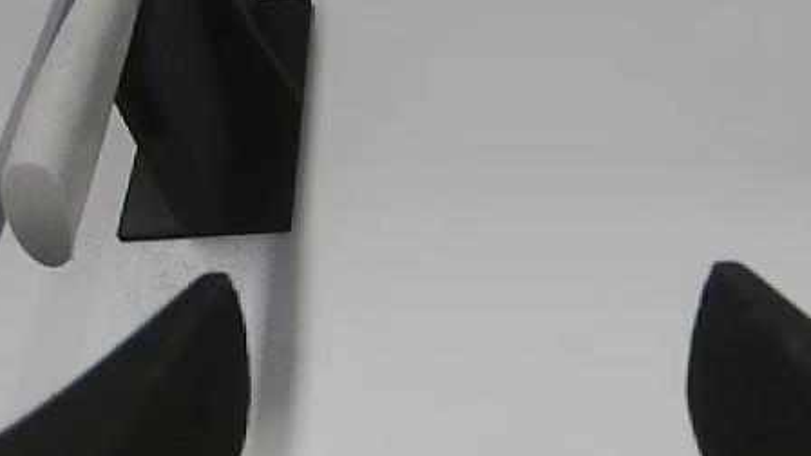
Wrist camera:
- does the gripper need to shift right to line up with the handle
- No
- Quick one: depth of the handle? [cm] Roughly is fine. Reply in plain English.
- The handle has a depth from the camera of 26 cm.
